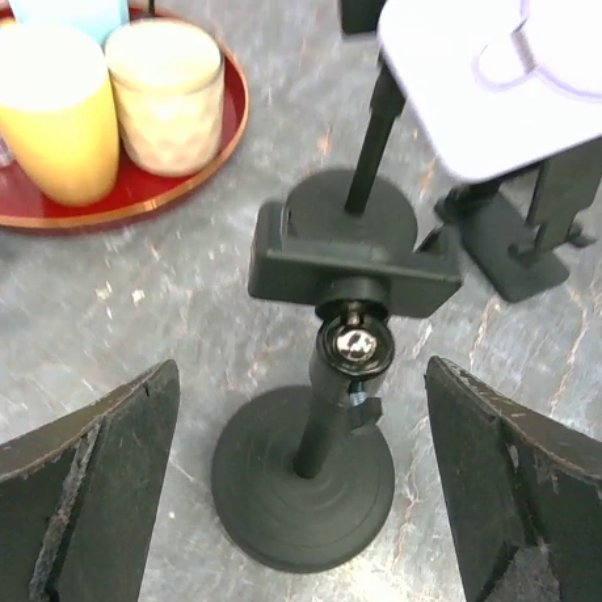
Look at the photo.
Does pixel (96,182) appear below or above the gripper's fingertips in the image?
above
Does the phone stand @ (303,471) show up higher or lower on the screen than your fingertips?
lower
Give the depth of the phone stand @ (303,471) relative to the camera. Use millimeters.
293
